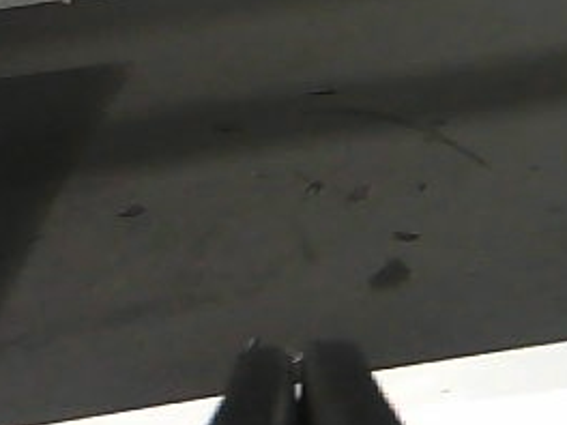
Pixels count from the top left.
Distance between the surface at (31, 380) and the surface at (514, 417) please
Give it in meters. No need to be exact. Number only. 0.20
Am I right that the surface at (514, 417) is closer to the camera than the surface at (471, 48), or not? Write 1 for yes and 0 for no. 1
Kindly provide the distance between the surface at (187, 144) and the surface at (3, 202). Give it in meters. No need to be exact. Number only. 0.12
How far away from the viewer does the surface at (3, 202) sit, in meters? No need to be exact. Number only. 0.62
Which is closer to the camera if you compare the surface at (187, 144) and the surface at (297, 61)? surface at (187, 144)
I want to know how far the surface at (226, 348) is from the camera. Give it in meters. No need to be exact. Number only. 0.45
